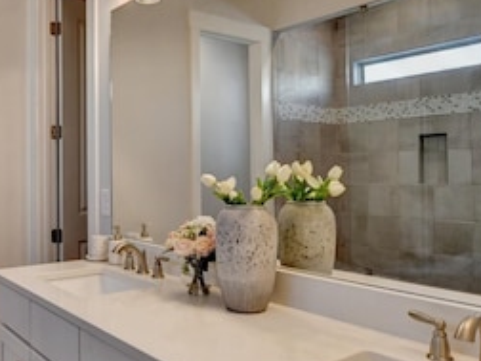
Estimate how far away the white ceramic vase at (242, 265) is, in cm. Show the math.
Edge pixels: (246, 204), (246, 313)
Actual size: about 28.5 cm
Apparent size = 313 - 204 = 109 px
Focal length: about 510 px
Depth = focal length * actual size / apparent size = 510 * 28.5 / 109 = 133.3 cm
